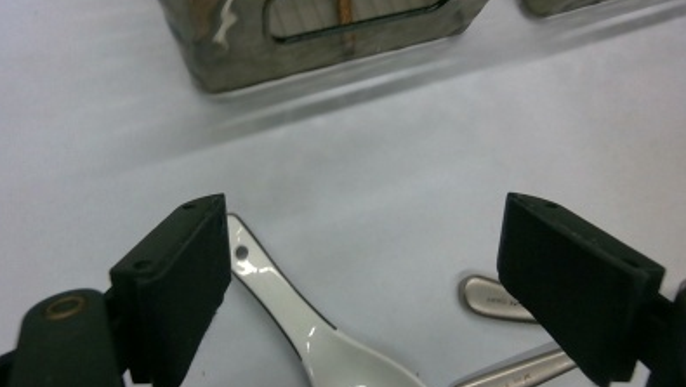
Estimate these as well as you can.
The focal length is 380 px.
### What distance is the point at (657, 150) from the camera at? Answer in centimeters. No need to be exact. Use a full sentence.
The camera sees the point at (657, 150) at a depth of 21 centimeters.

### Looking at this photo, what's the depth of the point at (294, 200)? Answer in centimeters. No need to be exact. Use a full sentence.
Seen from the camera, the point at (294, 200) lies at a depth of 17 centimeters.

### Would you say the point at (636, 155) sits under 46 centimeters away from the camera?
yes

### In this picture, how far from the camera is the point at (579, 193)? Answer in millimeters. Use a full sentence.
The point at (579, 193) sits 200 millimeters from the camera.

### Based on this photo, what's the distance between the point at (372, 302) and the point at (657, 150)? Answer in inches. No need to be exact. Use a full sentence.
The 3D distance between the point at (372, 302) and the point at (657, 150) comes to 7 inches.

